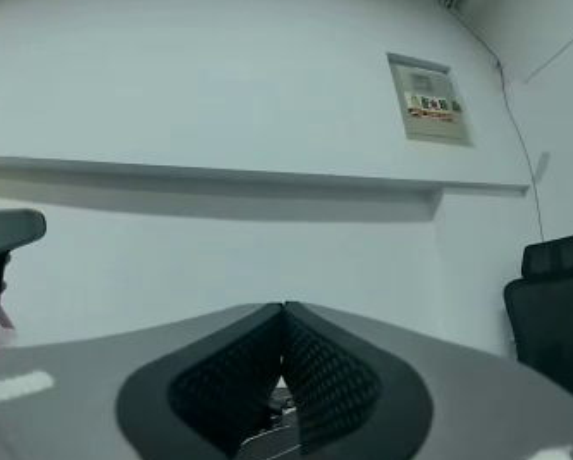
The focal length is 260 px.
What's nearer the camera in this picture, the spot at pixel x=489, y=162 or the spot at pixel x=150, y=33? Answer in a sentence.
Of the spot at pixel x=489, y=162 and the spot at pixel x=150, y=33, the one in front from the camera's view is the spot at pixel x=150, y=33.
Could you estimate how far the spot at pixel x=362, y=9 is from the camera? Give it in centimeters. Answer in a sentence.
The camera is separated from the spot at pixel x=362, y=9 by 113.4 centimetres.
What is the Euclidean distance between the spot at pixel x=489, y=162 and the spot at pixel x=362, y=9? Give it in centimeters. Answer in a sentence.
The straight-line distance between the spot at pixel x=489, y=162 and the spot at pixel x=362, y=9 is 112.4 centimetres.
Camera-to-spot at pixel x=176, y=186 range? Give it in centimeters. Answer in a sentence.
The camera is separated from the spot at pixel x=176, y=186 by 99.2 centimetres.
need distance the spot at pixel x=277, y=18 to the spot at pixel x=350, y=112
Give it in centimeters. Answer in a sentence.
The direct distance between the spot at pixel x=277, y=18 and the spot at pixel x=350, y=112 works out to 65.4 centimetres.
